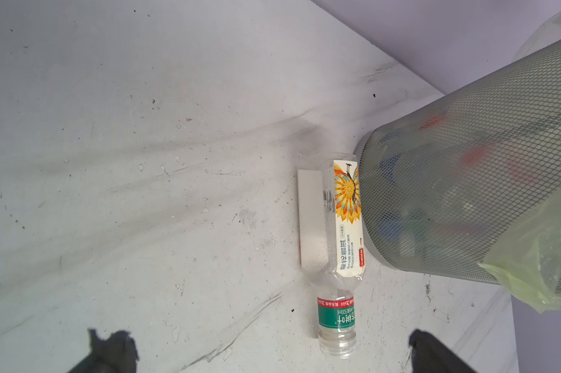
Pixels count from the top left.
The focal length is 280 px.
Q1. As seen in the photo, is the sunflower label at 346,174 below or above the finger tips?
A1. Above

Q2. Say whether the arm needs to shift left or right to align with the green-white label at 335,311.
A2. right

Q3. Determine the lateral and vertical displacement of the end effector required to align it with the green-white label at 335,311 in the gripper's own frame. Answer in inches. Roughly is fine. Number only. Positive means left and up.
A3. -2, -6

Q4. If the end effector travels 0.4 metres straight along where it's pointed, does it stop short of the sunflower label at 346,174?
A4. Nope

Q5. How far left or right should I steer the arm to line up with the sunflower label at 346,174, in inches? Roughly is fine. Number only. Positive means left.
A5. -3

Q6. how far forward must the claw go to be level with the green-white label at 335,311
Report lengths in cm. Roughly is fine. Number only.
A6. 14

